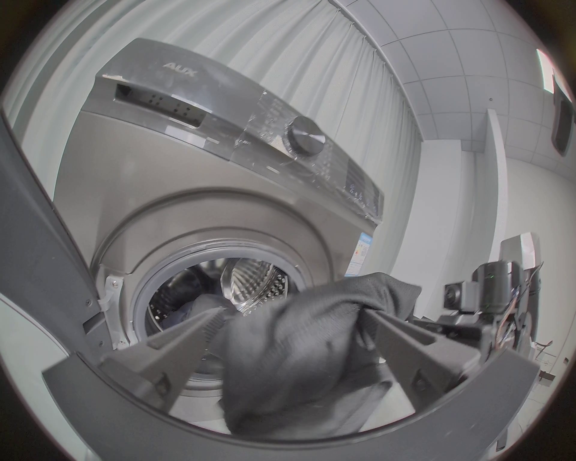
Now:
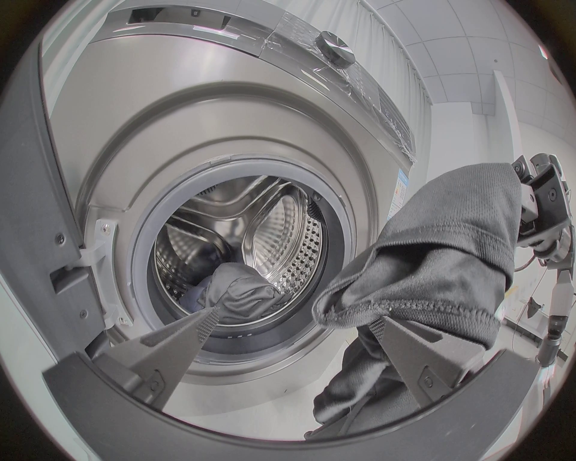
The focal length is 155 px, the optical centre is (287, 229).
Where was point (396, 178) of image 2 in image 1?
[356, 241]
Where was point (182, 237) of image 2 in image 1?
hidden
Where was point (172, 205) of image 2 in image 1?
[166, 275]
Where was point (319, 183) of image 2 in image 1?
[277, 259]
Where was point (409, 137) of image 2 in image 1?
[377, 201]
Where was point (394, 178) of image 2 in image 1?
[355, 242]
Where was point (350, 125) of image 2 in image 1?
[311, 209]
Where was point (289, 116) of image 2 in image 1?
[257, 208]
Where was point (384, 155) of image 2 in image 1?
[344, 226]
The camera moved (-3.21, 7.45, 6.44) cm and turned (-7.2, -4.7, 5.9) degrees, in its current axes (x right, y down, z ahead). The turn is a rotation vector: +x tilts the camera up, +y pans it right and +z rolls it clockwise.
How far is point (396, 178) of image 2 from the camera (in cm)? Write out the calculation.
In image 1: (356, 241)
Lens distortion: too large to triangulate
Depth by eye ≈ 27.3 cm
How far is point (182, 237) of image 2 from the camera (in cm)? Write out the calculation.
In image 1: hidden, so can't triangulate
Depth by eye ≈ 39.1 cm
